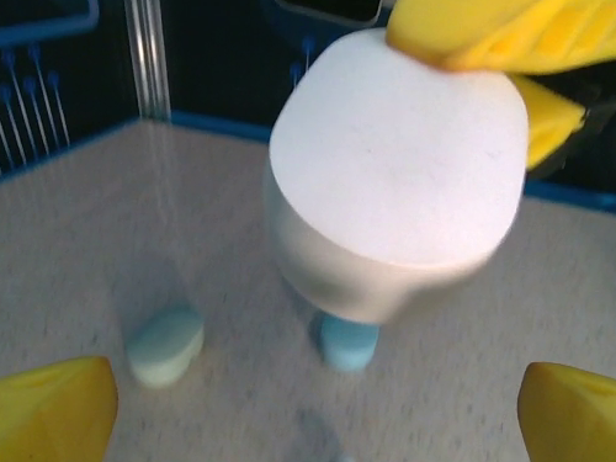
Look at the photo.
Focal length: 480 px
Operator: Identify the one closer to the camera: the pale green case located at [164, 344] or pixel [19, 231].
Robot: the pale green case located at [164, 344]
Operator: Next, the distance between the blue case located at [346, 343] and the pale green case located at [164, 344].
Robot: 12.2 centimeters
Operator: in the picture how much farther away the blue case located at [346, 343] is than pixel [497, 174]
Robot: 25.9 centimeters
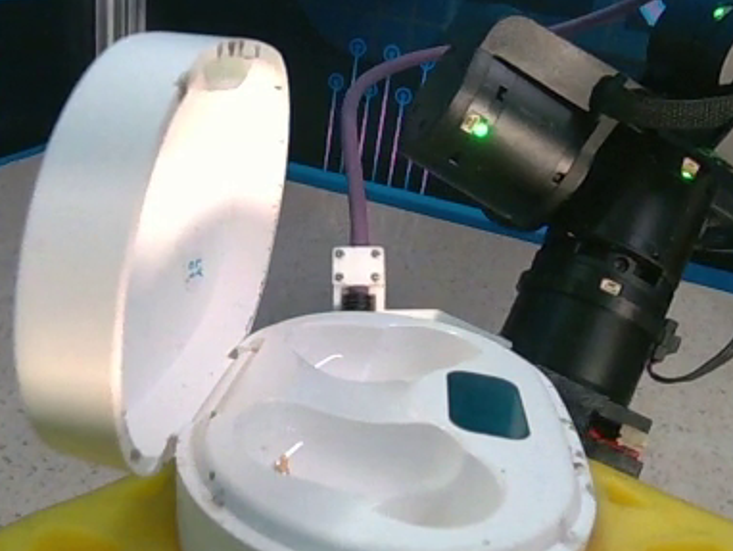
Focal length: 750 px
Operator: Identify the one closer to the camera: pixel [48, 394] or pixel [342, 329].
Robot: pixel [48, 394]
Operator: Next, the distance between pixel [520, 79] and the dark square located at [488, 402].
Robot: 20.5 centimeters
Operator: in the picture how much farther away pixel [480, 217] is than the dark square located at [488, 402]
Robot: 66.3 centimeters
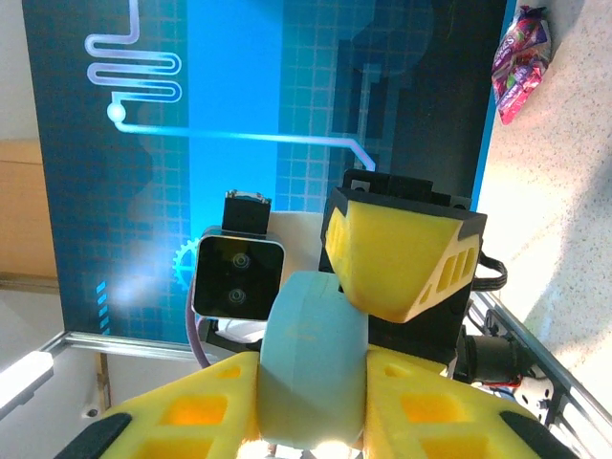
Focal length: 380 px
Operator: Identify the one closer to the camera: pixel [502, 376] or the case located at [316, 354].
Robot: the case located at [316, 354]
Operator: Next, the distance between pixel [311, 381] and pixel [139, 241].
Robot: 87.8 centimeters
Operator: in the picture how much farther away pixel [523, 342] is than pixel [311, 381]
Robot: 42.4 centimeters
